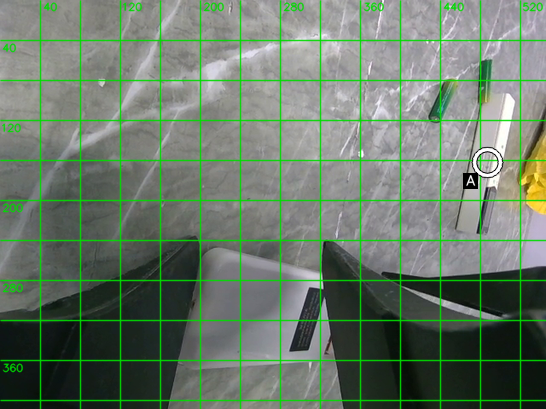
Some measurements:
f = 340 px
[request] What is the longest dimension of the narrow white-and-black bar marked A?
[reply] 14.9 cm
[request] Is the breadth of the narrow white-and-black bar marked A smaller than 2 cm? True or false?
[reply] false
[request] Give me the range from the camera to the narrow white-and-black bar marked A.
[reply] 35.0 cm
